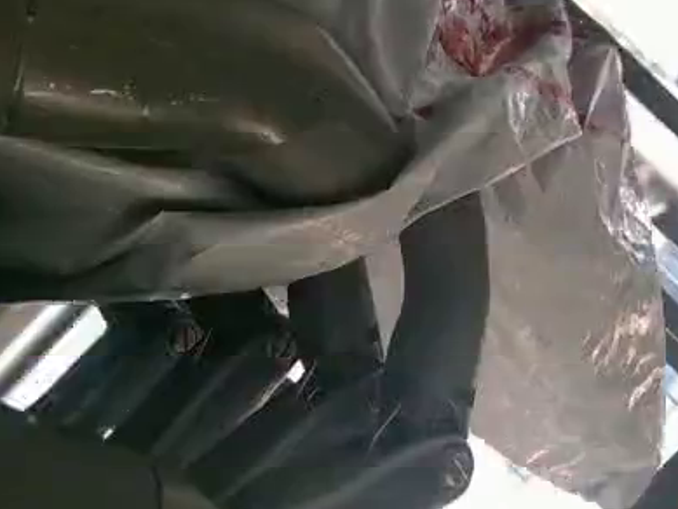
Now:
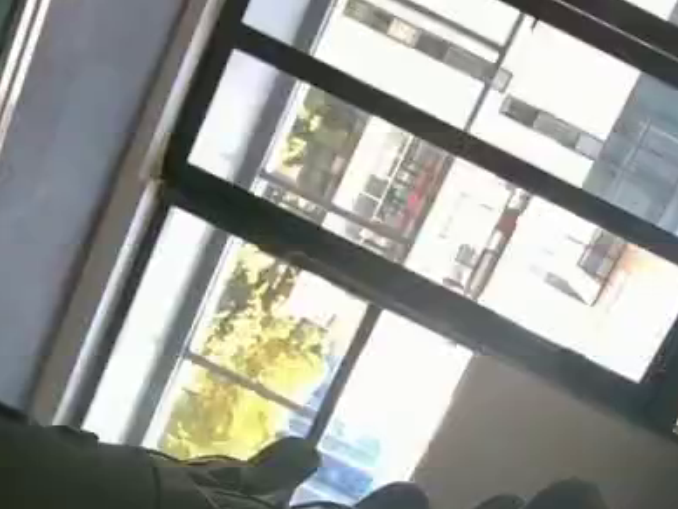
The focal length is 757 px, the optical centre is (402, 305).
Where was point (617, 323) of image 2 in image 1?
out of view
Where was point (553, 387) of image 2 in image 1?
out of view
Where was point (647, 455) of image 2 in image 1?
out of view
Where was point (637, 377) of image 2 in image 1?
out of view
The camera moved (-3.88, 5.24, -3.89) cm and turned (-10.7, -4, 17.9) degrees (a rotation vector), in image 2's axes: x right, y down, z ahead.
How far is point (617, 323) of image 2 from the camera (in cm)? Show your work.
Same point in image 1: out of view, so can't triangulate
Depth ~ 268.8 cm
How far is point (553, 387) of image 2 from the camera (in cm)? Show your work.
Same point in image 1: out of view, so can't triangulate
Depth ~ 263.9 cm
